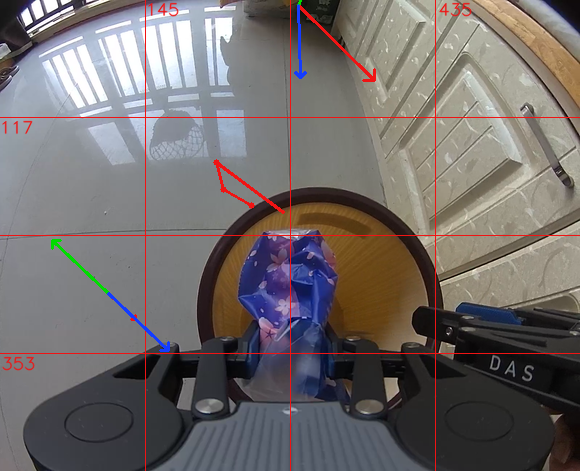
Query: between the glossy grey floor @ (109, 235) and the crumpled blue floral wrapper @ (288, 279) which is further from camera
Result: glossy grey floor
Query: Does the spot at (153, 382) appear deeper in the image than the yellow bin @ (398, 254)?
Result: No.
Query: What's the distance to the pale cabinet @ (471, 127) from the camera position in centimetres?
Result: 27.3
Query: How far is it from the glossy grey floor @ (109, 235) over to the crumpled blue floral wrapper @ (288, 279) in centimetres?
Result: 51.4
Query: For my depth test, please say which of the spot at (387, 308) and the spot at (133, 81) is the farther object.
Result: spot at (133, 81)
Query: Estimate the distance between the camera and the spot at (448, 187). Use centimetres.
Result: 34.4
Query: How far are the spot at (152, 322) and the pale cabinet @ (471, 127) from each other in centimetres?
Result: 61.6
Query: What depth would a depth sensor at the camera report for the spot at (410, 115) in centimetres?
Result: 42.2
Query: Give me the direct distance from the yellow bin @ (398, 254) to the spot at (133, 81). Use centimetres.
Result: 92.5
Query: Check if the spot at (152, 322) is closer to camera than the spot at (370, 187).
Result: Yes.
